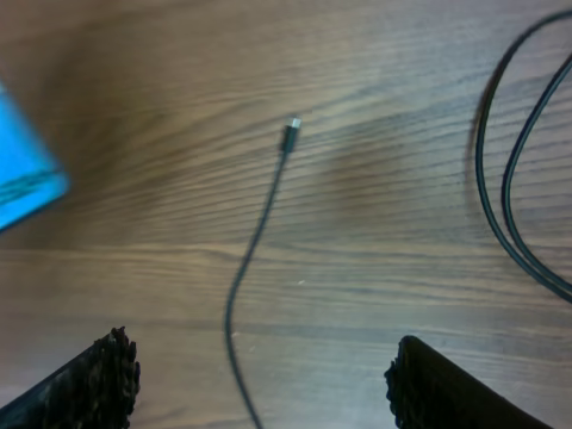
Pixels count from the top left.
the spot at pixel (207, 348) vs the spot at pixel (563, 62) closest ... the spot at pixel (563, 62)
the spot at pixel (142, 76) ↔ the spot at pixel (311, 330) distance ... 26.8 centimeters
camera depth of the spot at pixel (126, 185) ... 35.6 centimeters
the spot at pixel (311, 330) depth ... 33.2 centimeters
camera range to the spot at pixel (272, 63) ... 30.8 centimeters
